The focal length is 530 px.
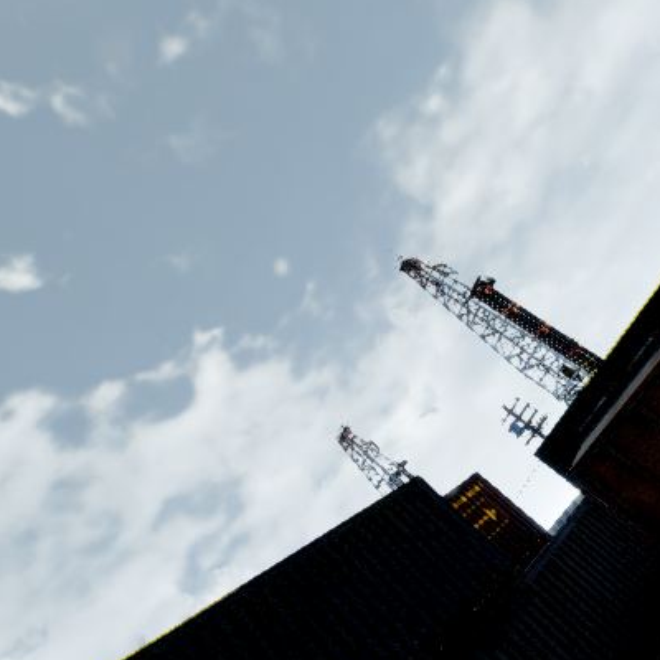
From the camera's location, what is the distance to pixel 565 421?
24.5 metres

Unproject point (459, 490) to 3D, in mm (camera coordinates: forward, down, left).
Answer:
(16145, 5144, -4190)

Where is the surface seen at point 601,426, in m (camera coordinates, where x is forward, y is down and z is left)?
(8.82, 1.71, -4.76)

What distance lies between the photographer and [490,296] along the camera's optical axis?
59.2 m

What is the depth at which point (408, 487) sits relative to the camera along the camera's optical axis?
11.5m

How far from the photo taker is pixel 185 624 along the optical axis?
294 inches

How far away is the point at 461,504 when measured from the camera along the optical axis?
1566cm

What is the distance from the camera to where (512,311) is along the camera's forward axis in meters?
57.7

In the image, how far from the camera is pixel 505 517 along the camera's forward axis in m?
15.9

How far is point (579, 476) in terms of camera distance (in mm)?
8748

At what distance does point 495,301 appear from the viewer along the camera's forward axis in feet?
193
